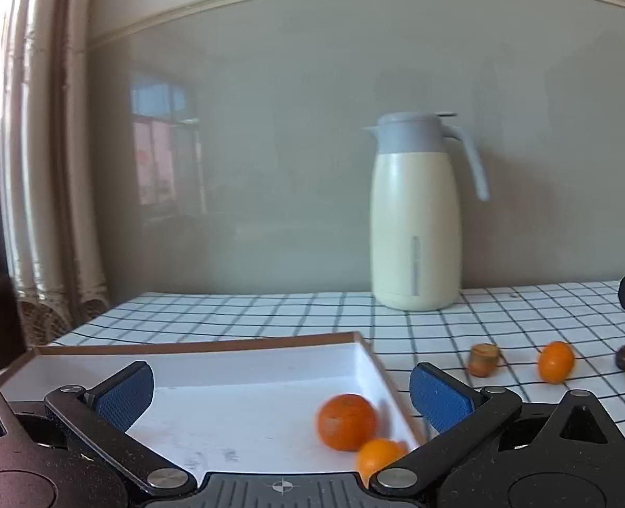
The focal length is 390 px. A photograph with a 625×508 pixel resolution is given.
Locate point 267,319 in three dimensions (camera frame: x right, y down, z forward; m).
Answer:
(-0.061, 0.088, 0.520)

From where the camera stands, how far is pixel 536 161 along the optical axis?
56.0 centimetres

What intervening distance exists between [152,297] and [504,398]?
2.158ft

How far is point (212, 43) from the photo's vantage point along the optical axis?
0.615 m

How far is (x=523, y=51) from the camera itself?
53.2 cm

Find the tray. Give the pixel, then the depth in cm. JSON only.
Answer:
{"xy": [199, 354], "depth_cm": 32.9}

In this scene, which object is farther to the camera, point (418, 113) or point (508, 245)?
point (508, 245)

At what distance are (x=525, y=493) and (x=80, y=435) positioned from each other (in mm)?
87

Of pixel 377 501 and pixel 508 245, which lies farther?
pixel 508 245

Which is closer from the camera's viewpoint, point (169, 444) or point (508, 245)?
point (169, 444)

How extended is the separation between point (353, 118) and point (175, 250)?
39.0 cm

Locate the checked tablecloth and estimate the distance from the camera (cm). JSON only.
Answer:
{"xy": [440, 323], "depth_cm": 46.5}

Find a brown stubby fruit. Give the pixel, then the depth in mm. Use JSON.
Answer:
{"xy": [484, 360], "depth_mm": 322}

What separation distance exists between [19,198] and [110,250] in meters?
0.218

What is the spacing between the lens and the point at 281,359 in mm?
336

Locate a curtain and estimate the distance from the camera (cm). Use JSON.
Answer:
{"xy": [42, 119], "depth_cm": 55.6}

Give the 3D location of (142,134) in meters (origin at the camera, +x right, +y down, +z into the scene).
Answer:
(-0.315, -0.229, 0.663)

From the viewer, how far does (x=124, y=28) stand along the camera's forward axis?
63.4cm

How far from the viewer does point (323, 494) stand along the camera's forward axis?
0.183 feet

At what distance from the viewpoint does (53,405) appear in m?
0.074

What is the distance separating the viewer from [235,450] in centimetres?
24.4

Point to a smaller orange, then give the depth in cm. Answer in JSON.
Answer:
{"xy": [377, 456], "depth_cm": 19.8}
